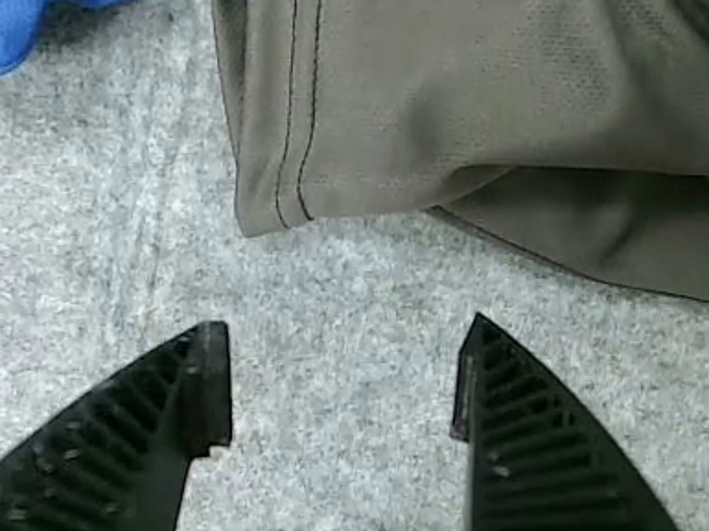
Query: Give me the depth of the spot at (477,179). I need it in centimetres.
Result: Relative to the camera, the spot at (477,179) sits at a depth of 20.9 cm.
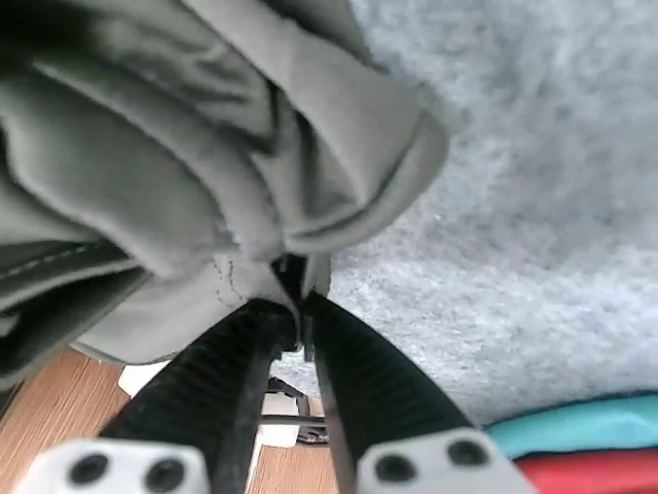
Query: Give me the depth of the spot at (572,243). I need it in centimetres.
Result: Relative to the camera, the spot at (572,243) sits at a depth of 10.7 cm.
